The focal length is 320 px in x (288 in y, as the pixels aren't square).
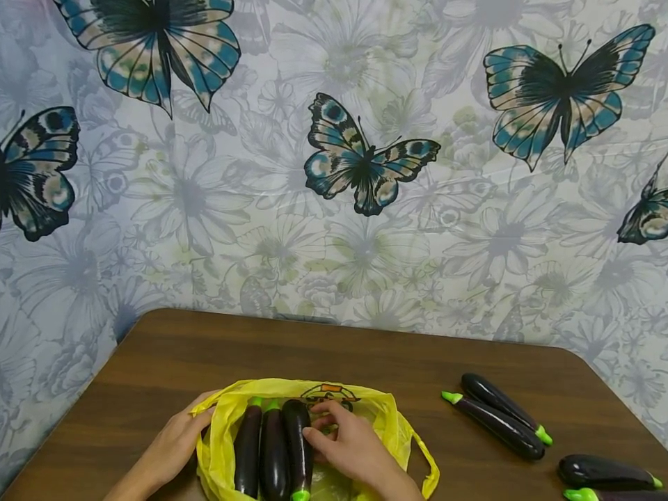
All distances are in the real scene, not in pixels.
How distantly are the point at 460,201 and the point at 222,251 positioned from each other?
0.459m

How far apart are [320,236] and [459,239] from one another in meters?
0.270

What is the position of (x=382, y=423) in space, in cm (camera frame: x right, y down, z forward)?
(7.6, 30.5, 51.6)

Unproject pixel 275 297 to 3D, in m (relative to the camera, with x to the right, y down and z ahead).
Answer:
(-0.129, 0.113, 0.698)

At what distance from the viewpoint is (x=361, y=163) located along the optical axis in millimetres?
559

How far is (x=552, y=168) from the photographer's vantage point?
56.9 centimetres

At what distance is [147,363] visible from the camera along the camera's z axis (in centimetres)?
56.9

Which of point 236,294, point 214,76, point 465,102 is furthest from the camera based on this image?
point 236,294

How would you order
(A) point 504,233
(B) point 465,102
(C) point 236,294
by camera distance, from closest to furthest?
(B) point 465,102 < (A) point 504,233 < (C) point 236,294

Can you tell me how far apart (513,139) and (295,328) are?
0.584 metres

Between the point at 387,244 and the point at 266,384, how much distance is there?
356 mm

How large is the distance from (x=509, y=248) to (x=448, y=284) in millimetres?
139

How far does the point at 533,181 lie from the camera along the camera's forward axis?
57.5 cm

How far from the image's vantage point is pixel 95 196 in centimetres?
48.7

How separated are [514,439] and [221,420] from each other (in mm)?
462

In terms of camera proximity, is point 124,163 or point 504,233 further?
point 504,233

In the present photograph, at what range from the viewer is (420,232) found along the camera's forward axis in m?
0.636

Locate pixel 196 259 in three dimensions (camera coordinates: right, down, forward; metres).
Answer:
(-0.280, 0.020, 0.642)

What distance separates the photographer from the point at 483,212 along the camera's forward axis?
0.592 m

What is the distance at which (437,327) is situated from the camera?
748 mm

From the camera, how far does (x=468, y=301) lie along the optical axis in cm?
70.5

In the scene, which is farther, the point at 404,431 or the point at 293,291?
the point at 293,291

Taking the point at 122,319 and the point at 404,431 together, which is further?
the point at 122,319
